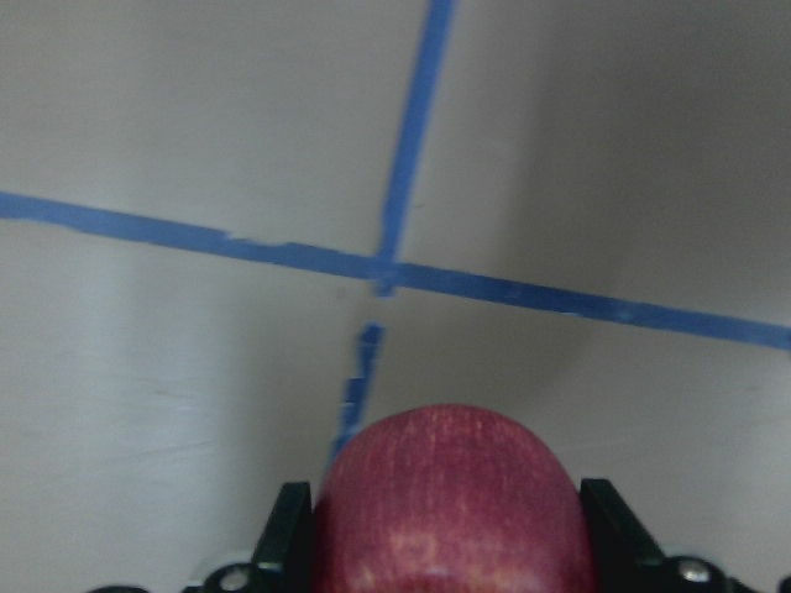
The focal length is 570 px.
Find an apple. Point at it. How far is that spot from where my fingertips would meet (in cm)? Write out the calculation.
Where the fingertips would meet: pixel (443, 504), depth ≈ 16.0 cm
Apple: pixel (446, 499), depth ≈ 12.3 cm
Forward = object depth - fingertip depth = 12.3 - 16.0 = -3.7 cm
Right of the fingertips ≈ -0.2 cm
Down from the fingertips ≈ -1.4 cm
Straight-line distance = √(forward² + right² + down²) = √((-3.7)² + (-0.2)² + (-1.4)²) = 4.0 cm
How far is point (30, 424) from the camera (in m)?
0.233
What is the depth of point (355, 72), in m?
0.218
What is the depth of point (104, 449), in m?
0.237
